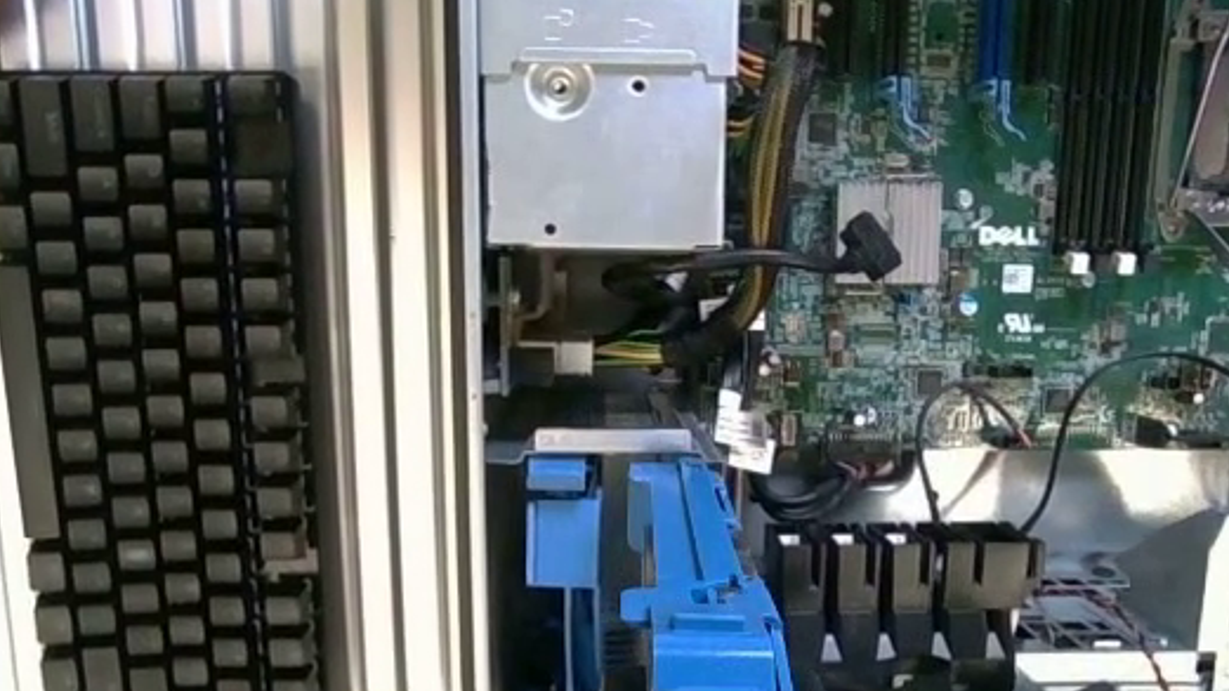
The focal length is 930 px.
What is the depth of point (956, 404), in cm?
41.2
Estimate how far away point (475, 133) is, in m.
0.235
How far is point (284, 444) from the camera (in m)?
0.385
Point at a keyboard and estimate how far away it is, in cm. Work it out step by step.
Location: (145, 206)
Edges: (23, 501), (310, 487)
Span in the image = sqrt((310 - 23)**2 + (501 - 487)**2) = 287 px
Physical span ~ 11.9 cm
Distance from the camera = focal length * physical span / span in the image = 930 * 11.9 / 287 = 38.6 cm
